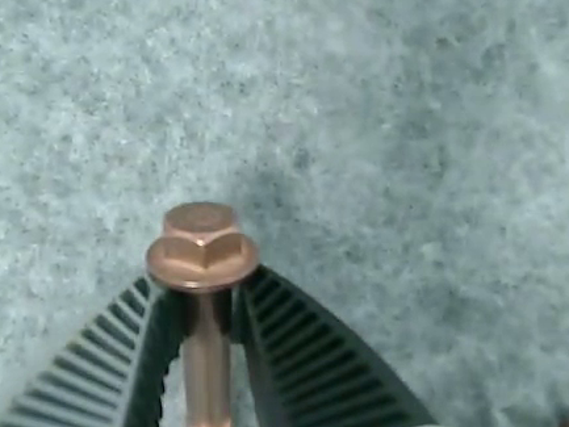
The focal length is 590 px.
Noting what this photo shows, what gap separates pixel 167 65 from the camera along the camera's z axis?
143 mm

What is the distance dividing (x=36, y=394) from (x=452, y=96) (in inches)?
4.75

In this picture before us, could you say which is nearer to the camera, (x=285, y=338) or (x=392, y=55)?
(x=285, y=338)

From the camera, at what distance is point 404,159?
0.153 meters

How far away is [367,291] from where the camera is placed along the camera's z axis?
0.149 metres

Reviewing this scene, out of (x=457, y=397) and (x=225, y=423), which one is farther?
(x=457, y=397)

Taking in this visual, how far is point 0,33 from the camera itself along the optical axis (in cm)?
13.7

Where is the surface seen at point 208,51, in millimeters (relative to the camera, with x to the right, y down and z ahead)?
(-19, -40, 145)

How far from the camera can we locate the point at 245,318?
0.112m

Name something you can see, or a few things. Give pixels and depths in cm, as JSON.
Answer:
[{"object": "copper bolt", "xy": [204, 340], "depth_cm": 11.8}]

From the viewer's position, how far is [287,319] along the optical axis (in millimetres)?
107

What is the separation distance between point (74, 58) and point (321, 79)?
0.061 m

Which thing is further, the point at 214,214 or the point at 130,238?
the point at 130,238

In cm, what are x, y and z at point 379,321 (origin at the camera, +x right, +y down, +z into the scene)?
(2.3, 2.7, 14.9)

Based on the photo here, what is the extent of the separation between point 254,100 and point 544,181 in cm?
7.9

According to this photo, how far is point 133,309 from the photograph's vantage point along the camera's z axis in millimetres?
108

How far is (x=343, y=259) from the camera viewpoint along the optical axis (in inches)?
5.85

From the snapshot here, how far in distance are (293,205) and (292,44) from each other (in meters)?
0.041
